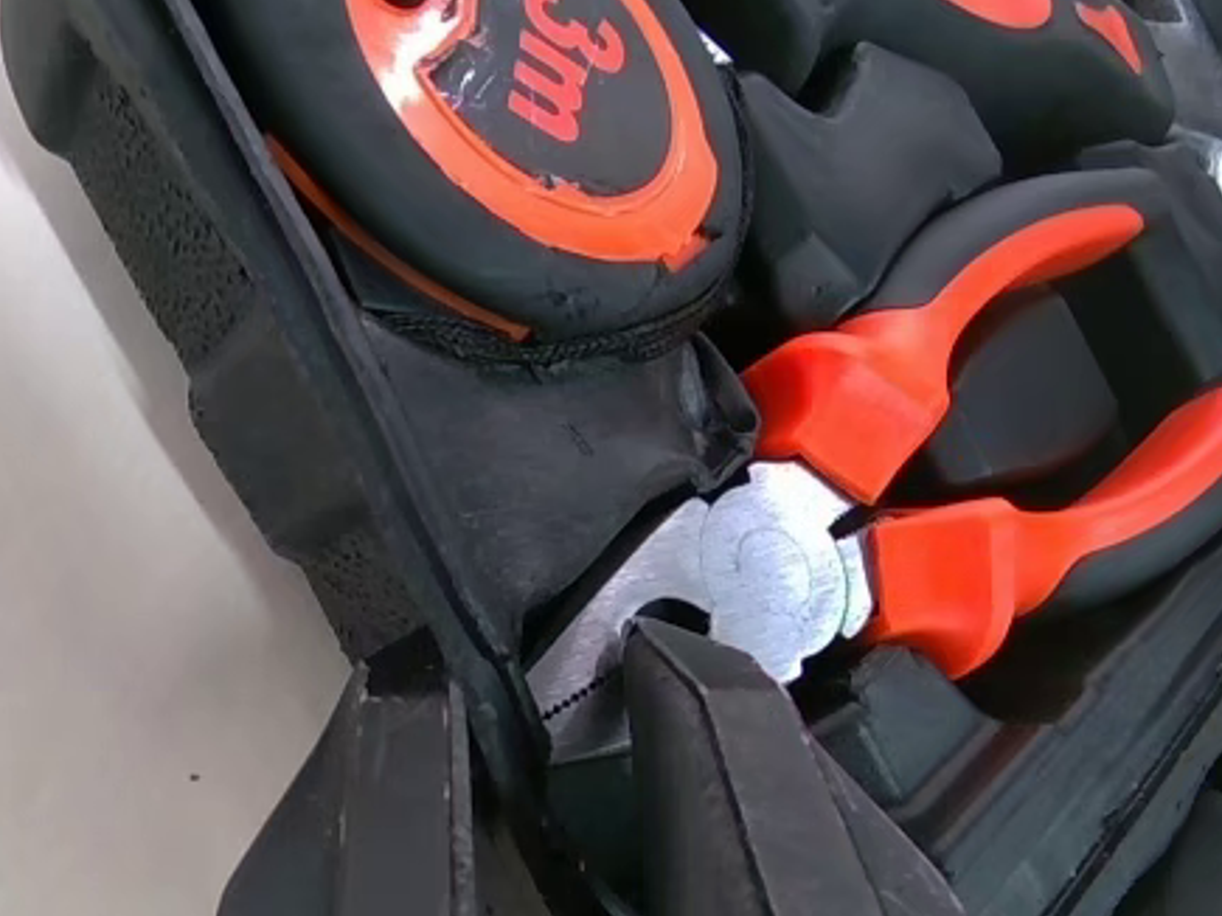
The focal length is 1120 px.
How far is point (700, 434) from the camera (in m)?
0.120
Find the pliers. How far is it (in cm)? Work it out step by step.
Location: (773, 560)
Opposite edges: (787, 342), (965, 674)
Apparent size = √((965 - 787)² + (674 - 342)²) = 377 px
Actual size ≈ 4.3 cm
Distance = focal length × actual size / apparent size = 1120 × 4.3 / 377 = 12.8 cm
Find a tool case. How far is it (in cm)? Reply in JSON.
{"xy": [456, 462], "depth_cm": 10.1}
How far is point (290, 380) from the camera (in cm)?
9.2
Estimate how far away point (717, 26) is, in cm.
13.3
